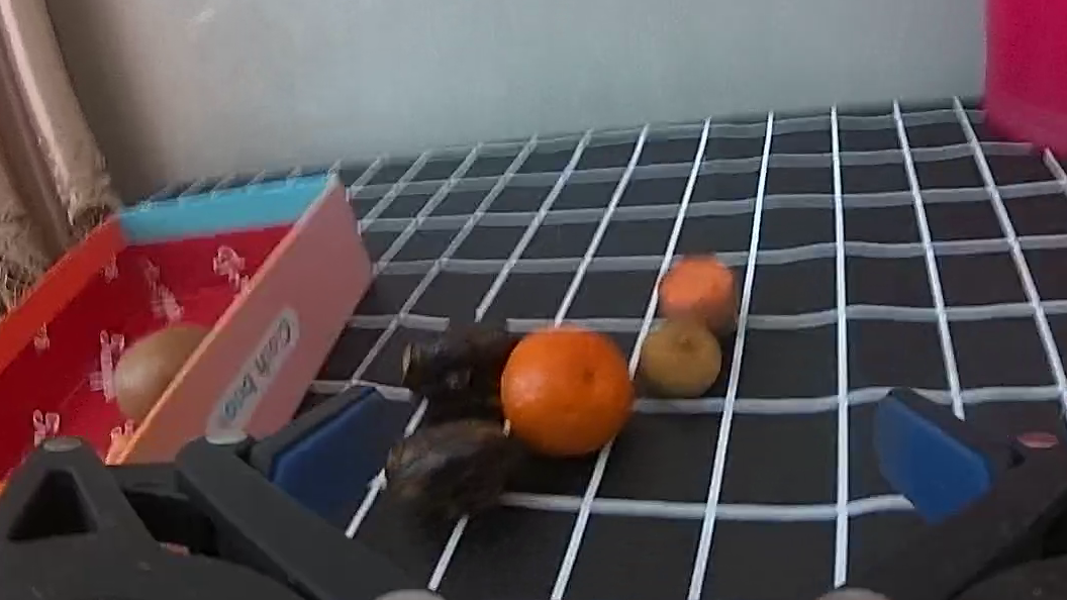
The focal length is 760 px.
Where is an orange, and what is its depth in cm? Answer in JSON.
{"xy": [564, 385], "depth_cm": 22.9}
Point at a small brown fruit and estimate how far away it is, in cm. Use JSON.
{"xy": [682, 358], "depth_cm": 24.9}
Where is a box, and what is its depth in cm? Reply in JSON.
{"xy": [115, 289], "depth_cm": 35.8}
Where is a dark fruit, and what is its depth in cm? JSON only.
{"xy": [447, 472], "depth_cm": 21.1}
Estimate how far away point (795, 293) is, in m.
0.300
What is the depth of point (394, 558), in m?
0.211
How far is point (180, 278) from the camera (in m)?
0.383
